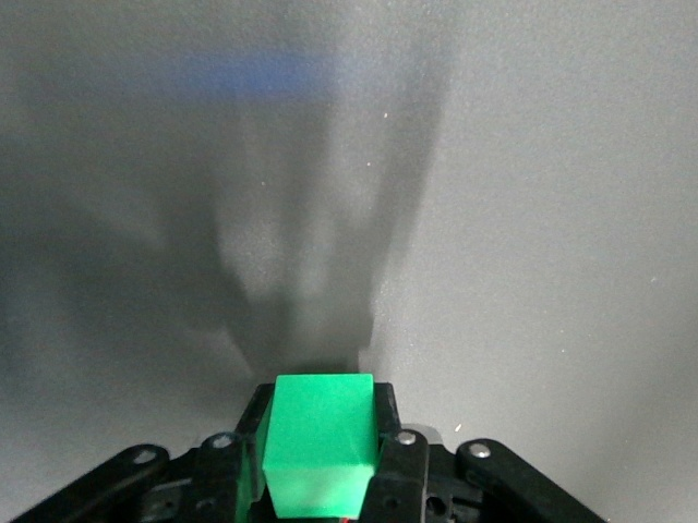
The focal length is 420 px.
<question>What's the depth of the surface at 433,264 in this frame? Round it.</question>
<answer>16 cm</answer>
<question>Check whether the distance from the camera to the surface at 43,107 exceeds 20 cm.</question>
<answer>no</answer>
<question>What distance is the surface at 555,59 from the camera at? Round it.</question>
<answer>13 cm</answer>
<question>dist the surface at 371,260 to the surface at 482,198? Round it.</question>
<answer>4 cm</answer>
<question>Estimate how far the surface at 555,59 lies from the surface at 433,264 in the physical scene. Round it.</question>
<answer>8 cm</answer>
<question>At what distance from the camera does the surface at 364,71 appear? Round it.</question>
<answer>12 cm</answer>
